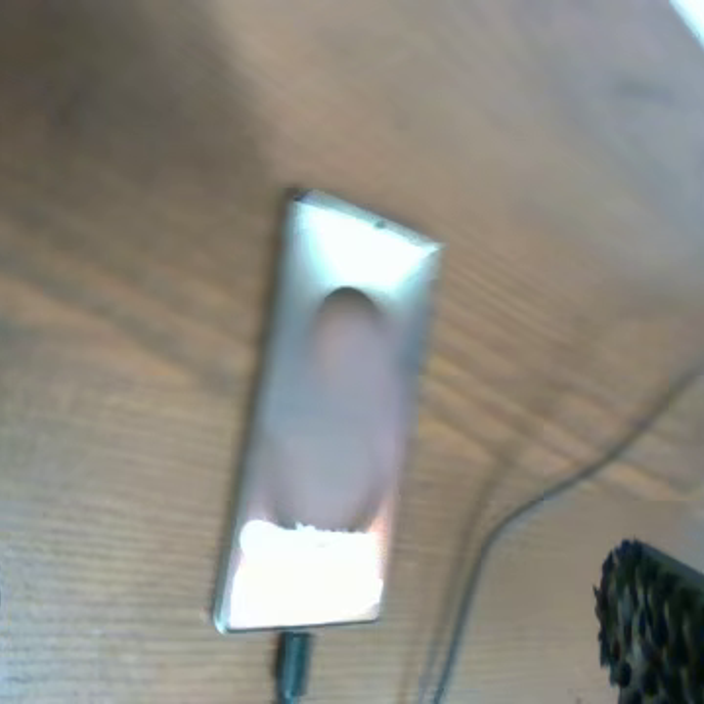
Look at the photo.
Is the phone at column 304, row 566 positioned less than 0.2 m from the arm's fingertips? yes
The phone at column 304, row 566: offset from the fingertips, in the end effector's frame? 0.003 m right, then 0.107 m down, then 0.111 m forward
